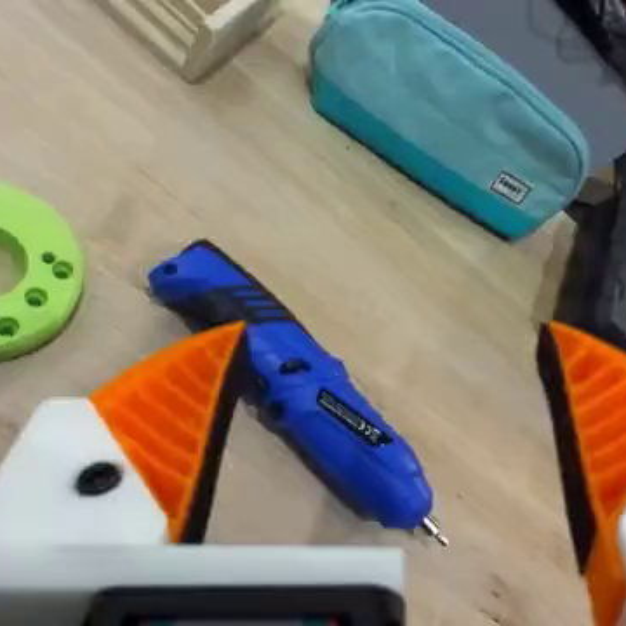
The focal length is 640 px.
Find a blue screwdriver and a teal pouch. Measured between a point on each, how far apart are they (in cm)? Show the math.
Blue screwdriver: pixel (324, 416), depth ≈ 34.2 cm
Teal pouch: pixel (416, 89), depth ≈ 45.3 cm
Offset across the image ≈ 22.1 cm
Depth offset = 45.3 - 34.2 = 11.1 cm
Total distance = √(offset across the image² + depth offset²) = √(22.1² + 11.1²) = 24.7 cm
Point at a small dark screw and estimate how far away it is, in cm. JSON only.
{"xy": [99, 477], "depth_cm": 13.0}
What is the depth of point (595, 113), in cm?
135.4
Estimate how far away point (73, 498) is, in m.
0.121
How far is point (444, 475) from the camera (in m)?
0.420
